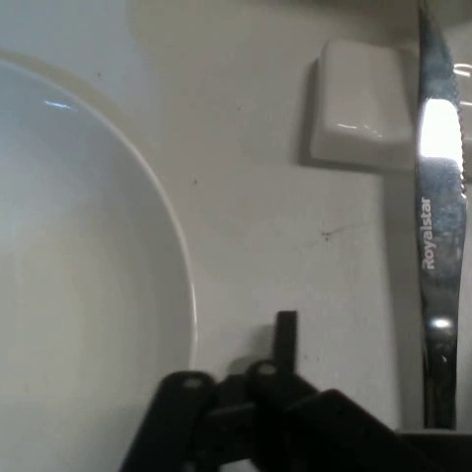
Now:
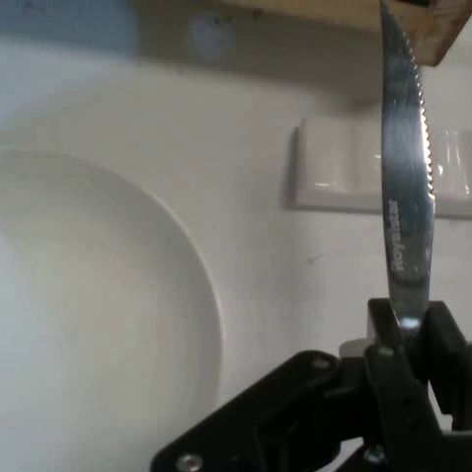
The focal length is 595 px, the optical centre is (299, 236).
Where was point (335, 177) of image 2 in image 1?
[366, 118]
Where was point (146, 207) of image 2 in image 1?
[97, 141]
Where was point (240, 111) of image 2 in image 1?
[241, 34]
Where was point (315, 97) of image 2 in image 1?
[342, 22]
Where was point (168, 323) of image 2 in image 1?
[121, 309]
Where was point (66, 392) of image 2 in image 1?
out of view
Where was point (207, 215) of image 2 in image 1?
[188, 167]
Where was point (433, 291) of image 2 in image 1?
out of view
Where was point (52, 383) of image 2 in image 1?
out of view
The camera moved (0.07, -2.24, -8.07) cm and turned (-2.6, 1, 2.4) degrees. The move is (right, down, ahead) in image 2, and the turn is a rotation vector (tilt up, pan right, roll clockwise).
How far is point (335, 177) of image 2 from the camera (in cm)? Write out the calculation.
In image 1: (366, 118)
Lens distortion: small
Corrected for the turn = (366, 118) rotated by (2.6, -1, -2.4) degrees = (351, 87)
Disparity in y = 87 − 177 = -90 px
Pixels from centre = 87 − 236 = -149 px
Depth = (focal length × move down − pixels from centre × move ahead) ÷ disparity = (595 × (-2.24) − (-149) × (-8.07)) ÷ (-90) = (-1332.8 − 1202.43) ÷ (-90) = -2535.23 ÷ (-90) = 28.2 cm
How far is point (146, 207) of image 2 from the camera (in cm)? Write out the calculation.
In image 1: (97, 141)
Lens distortion: small
Corrected for the turn = (97, 141) rotated by (2.6, -1, -2.4) degrees = (79, 121)
Disparity in y = 121 − 207 = -86 px
Pixels from centre = 121 − 236 = -115 px
Depth = (focal length × move down − pixels from centre × move ahead) ÷ disparity = (595 × (-2.24) − (-115) × (-8.07)) ÷ (-86) = (-1332.8 − 928.05) ÷ (-86) = -2260.85 ÷ (-86) = 26.3 cm
